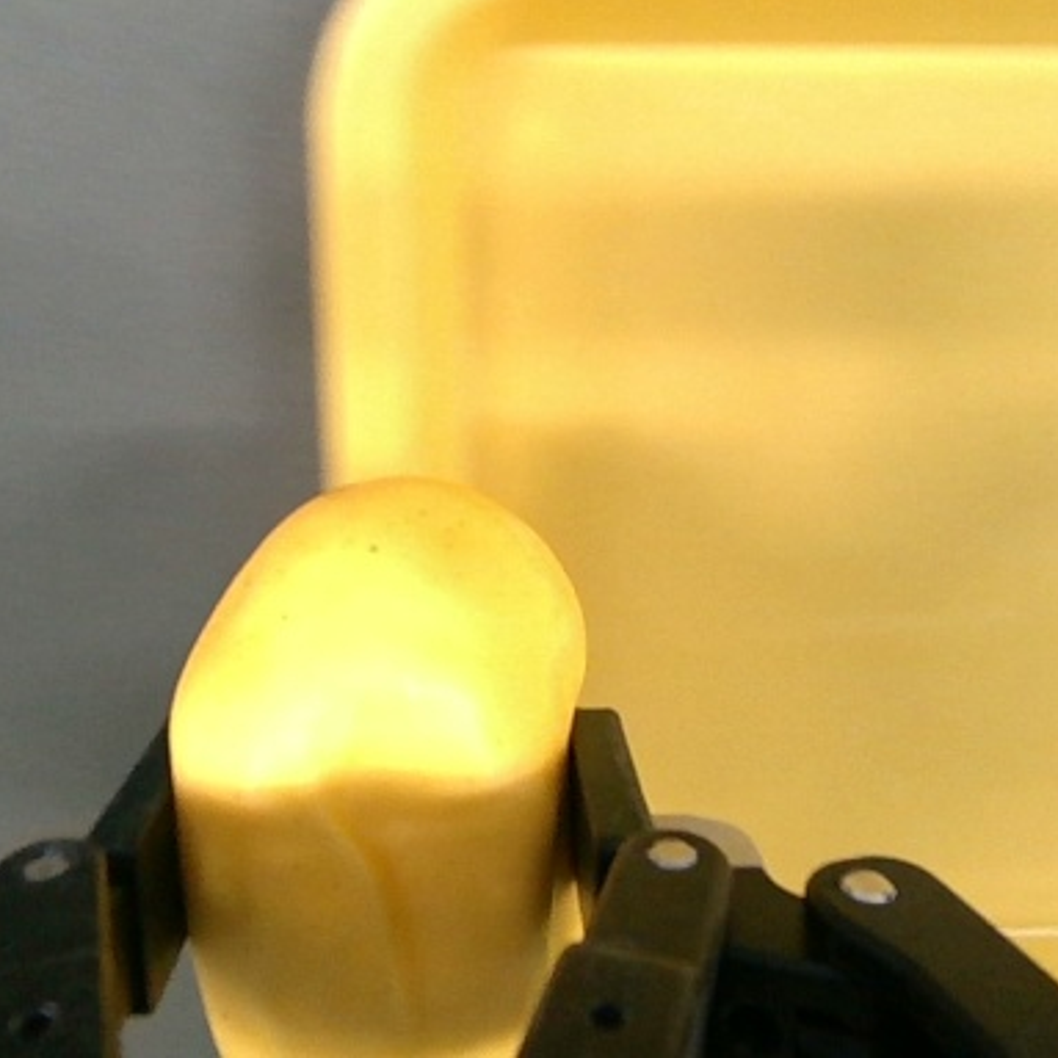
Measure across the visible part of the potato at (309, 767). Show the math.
True size ≈ 5.0 cm
Opposite edges: (169, 767), (564, 767)
Size in the image = 564 - 169 = 395 px
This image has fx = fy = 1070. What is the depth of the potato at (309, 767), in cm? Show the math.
Depth = focal length * true size / size in the image = 1070 * 5.0 / 395 = 13.5 cm
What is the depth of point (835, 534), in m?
0.227
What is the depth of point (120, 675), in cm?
24.3
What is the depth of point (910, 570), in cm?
23.1
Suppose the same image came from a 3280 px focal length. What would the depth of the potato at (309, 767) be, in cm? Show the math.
Depth = focal length * true size / size in the image = 3280 * 5.0 / 395 = 41.5 cm
